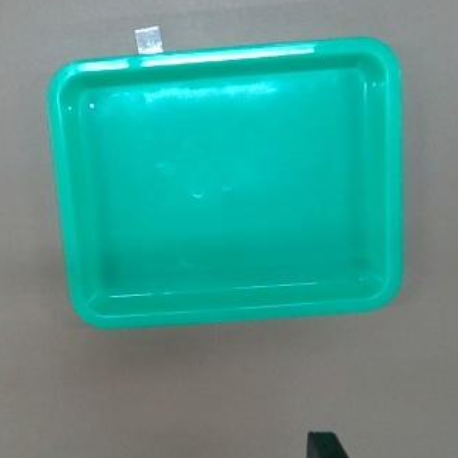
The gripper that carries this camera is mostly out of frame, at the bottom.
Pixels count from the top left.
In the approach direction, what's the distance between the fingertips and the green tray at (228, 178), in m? 0.402m
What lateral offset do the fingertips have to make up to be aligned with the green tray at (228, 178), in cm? right 5.7cm
